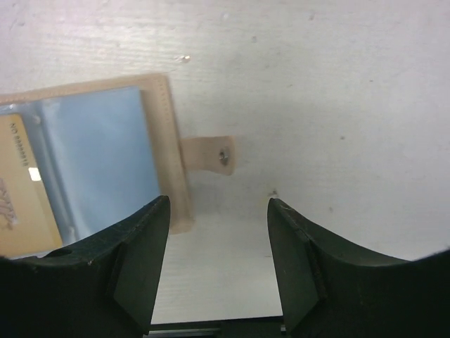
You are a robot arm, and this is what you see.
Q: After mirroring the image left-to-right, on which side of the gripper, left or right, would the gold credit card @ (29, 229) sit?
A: right
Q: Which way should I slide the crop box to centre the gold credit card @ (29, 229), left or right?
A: left
